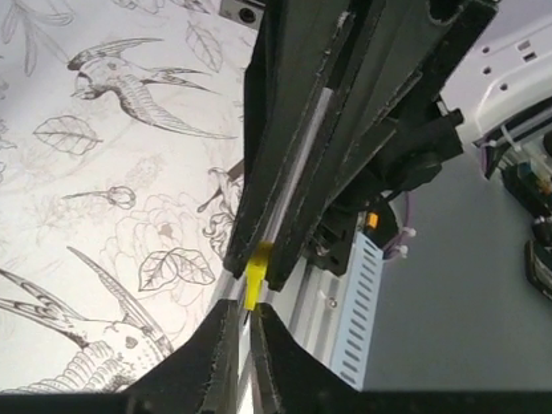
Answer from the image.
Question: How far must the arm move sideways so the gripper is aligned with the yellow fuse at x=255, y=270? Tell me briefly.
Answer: It comes to 0.3 in right.

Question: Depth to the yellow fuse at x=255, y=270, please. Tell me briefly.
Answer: About 5.2 in from the camera.

